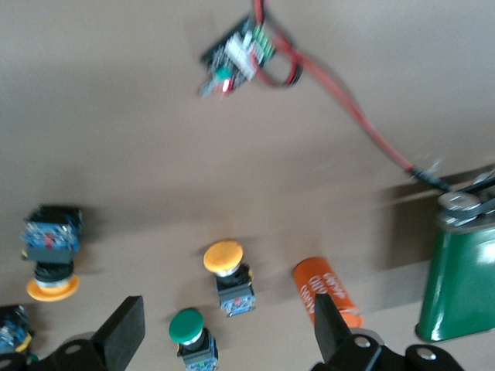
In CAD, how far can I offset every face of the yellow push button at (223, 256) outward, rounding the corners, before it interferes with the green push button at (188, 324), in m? 0.076
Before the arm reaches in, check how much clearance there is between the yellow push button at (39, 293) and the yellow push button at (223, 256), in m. 0.118
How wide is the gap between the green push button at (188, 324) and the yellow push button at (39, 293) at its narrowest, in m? 0.103
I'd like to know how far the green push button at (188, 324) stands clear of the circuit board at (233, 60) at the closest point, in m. 0.231
